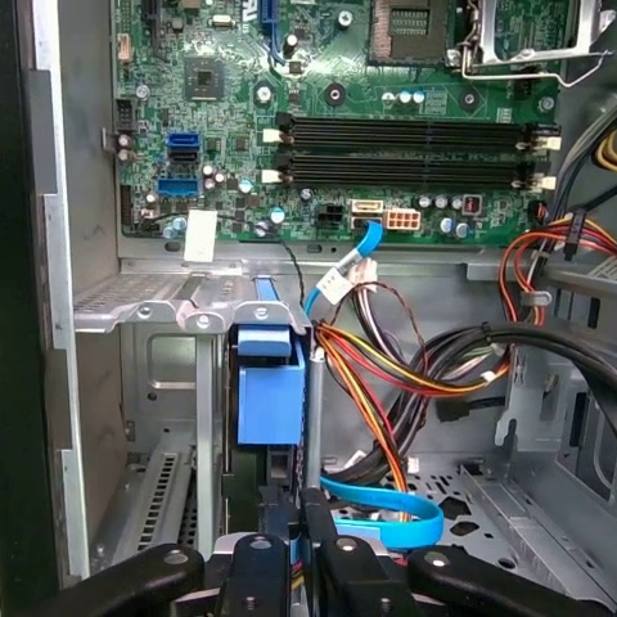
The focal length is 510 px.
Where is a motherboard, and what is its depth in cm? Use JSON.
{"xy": [302, 118], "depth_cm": 27.5}
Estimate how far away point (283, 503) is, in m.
0.148
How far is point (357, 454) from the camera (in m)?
0.264
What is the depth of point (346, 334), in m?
0.261
